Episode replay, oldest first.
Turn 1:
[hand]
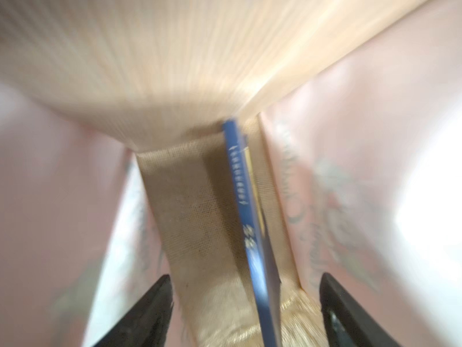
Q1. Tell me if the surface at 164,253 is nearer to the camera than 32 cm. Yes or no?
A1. yes

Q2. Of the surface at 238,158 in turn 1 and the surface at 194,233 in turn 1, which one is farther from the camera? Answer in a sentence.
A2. Of the surface at 194,233 in turn 1 and the surface at 238,158 in turn 1, the one farther from the camera is the surface at 194,233 in turn 1.

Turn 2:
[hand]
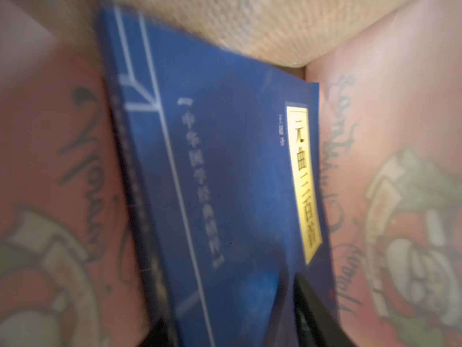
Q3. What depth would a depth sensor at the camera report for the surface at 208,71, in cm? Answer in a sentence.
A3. Along the camera's viewing axis, the surface at 208,71 is 6.3 cm out.

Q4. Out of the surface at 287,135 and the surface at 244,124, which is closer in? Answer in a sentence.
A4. Out of the surface at 287,135 and the surface at 244,124, closest to the camera is the surface at 244,124.

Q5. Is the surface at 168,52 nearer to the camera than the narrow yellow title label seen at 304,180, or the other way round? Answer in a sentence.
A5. The narrow yellow title label seen at 304,180 and the surface at 168,52 differ in depth, and the closer of them is the surface at 168,52.

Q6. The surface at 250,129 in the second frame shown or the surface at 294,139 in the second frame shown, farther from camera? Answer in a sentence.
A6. Of the surface at 250,129 in the second frame shown and the surface at 294,139 in the second frame shown, the one sitting further away is the surface at 294,139 in the second frame shown.

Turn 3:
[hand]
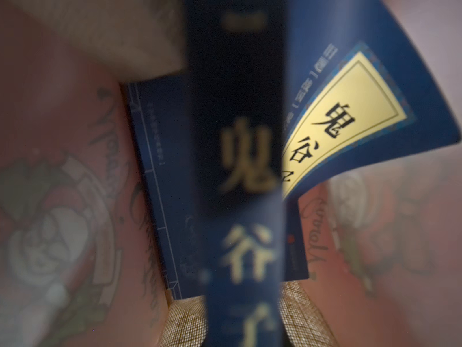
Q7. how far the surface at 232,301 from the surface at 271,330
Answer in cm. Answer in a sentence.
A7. As the crow flies, the surface at 232,301 to the surface at 271,330 is 2.9 cm.

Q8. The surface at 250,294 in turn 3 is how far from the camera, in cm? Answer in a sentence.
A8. The camera's distance to the surface at 250,294 in turn 3 comes out to 4.3 cm.

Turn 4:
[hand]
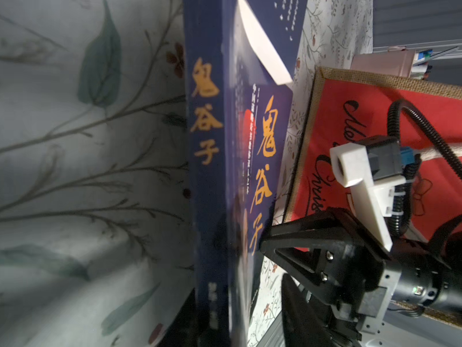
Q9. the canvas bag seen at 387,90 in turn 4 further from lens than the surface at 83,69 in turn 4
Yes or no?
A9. yes

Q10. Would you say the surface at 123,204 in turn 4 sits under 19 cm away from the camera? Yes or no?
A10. yes

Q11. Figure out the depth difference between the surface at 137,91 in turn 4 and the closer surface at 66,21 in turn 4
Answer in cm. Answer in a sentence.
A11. Relative to the surface at 66,21 in turn 4, the surface at 137,91 in turn 4 is further back by 2.1 cm.

